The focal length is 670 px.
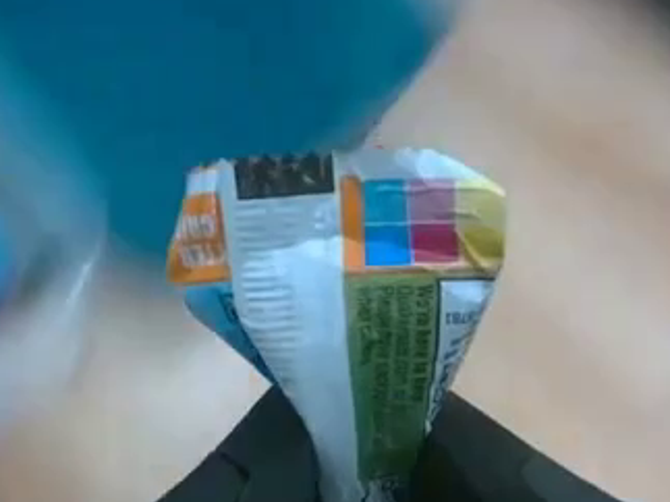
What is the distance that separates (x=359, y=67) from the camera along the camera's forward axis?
29.6cm

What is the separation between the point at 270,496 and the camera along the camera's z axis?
6.4 centimetres

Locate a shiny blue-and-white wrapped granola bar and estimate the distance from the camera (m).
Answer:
[343,295], 0.078 m

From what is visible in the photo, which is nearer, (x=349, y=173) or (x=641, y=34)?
(x=349, y=173)

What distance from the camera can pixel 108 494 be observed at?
0.209m

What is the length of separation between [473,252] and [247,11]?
0.243 meters

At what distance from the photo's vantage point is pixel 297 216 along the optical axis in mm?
79

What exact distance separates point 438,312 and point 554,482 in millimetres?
21

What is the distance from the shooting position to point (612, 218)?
0.301 metres

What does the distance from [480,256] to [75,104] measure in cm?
22.2

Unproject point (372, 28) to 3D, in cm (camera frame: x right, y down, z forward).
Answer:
(1.6, -9.9, 30.5)

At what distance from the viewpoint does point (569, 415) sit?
0.260 meters

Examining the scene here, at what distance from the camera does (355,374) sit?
7.9 centimetres

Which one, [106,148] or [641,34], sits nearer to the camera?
[106,148]

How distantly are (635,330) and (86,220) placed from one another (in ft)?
0.723

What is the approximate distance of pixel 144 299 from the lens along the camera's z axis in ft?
0.768

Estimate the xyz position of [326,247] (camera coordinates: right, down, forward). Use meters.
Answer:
(-0.001, 0.000, 0.078)

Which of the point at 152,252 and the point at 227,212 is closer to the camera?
the point at 227,212
